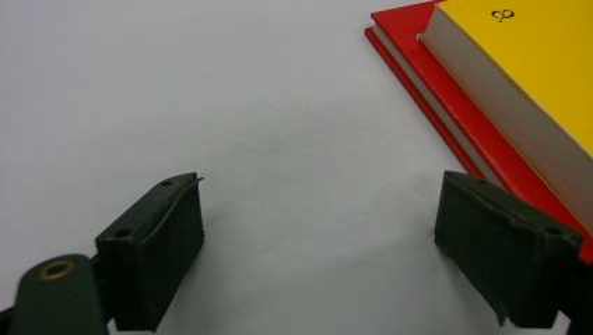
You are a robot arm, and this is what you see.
**Question:** Compute the depth of the red book near column 448, row 84 in camera coordinates. (in metres)
**Answer:** about 0.120 meters

**Question:** Estimate the distance between the camera and the yellow book near column 532, row 63. (in metres)
**Answer:** about 0.102 meters

**Question:** closer to camera: the spot at column 397, row 211 or the spot at column 216, row 87?
**Answer:** the spot at column 397, row 211

**Question:** Is the spot at column 477, row 175 more in the foreground than the spot at column 24, row 97? Answer yes or no.
**Answer:** yes

**Question:** In this image, which is closer: the spot at column 206, row 180 or the spot at column 186, row 304?
**Answer:** the spot at column 186, row 304

**Question:** What's the distance from my viewpoint to the spot at column 481, row 279? (in metres)
**Answer:** about 0.069 meters

